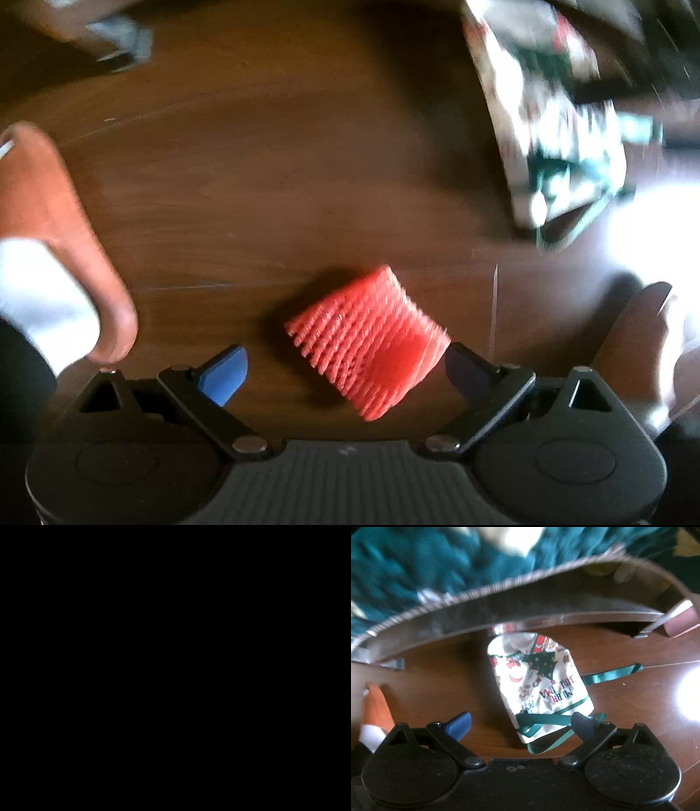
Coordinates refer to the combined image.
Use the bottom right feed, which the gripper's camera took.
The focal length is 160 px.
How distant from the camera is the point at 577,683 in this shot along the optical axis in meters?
0.25

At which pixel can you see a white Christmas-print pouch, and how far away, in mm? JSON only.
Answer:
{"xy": [538, 684], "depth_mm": 263}

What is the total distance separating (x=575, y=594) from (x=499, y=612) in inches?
4.02

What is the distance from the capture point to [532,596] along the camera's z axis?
0.19m

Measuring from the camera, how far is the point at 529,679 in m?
0.27

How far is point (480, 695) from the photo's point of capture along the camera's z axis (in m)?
0.31

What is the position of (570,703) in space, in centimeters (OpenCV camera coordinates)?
(7.4, 4.3, 24.6)

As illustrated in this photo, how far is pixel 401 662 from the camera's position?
351mm

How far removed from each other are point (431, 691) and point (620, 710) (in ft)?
1.32

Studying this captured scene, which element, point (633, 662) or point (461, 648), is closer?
point (633, 662)

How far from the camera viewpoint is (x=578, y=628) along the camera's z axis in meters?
0.30

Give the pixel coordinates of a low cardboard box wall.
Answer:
[503,603]

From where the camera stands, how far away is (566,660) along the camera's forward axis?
25.7cm

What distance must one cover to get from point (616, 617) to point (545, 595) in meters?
0.10

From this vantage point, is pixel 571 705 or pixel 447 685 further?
pixel 447 685

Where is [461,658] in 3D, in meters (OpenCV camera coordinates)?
(-0.132, -0.039, 0.329)

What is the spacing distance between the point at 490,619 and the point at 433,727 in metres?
0.16

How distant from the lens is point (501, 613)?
19.8 centimetres

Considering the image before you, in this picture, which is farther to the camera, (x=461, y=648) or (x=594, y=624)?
(x=461, y=648)
